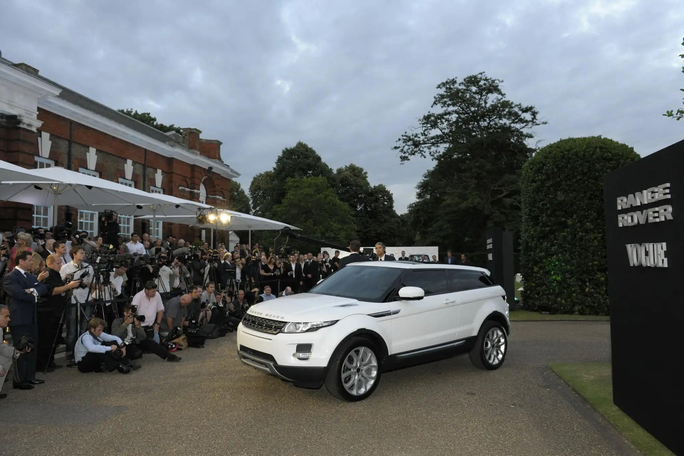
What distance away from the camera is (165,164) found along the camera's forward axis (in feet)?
92.3

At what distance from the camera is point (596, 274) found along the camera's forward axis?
13836 millimetres

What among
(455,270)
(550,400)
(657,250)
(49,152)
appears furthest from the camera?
(49,152)

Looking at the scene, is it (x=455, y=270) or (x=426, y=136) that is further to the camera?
(x=426, y=136)

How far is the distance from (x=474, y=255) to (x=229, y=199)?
61.7ft

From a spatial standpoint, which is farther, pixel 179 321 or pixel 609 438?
pixel 179 321

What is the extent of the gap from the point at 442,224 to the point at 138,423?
1473 inches

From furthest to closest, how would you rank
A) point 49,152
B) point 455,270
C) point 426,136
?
point 426,136 → point 49,152 → point 455,270

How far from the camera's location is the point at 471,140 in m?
39.4

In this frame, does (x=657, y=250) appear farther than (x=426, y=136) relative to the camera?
No

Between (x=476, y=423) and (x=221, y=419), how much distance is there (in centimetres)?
280

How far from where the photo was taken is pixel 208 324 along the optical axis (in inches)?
430

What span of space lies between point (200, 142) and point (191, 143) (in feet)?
5.17

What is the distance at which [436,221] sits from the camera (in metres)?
43.2

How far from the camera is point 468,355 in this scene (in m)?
8.58

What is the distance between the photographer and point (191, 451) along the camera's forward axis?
4.41 metres

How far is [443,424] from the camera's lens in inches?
204

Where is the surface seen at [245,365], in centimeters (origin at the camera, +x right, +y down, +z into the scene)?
(-162, 230, 794)

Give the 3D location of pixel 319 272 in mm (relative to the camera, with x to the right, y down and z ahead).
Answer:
(-780, 1572, 16844)

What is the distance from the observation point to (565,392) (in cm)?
644

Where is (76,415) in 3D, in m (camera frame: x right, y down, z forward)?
(-3.04, 2.14, 5.46)

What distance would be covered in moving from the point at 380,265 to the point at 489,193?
113 feet

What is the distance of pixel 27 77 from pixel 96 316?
11673mm
